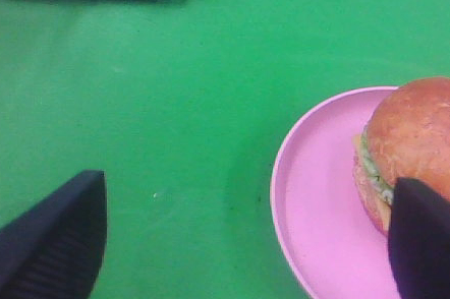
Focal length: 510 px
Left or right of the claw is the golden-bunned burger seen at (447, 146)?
right
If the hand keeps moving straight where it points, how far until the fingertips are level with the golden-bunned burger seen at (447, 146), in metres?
about 0.173 m
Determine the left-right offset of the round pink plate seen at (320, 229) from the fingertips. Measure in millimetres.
47 mm to the right
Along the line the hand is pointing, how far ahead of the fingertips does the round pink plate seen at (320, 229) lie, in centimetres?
about 20.7 cm
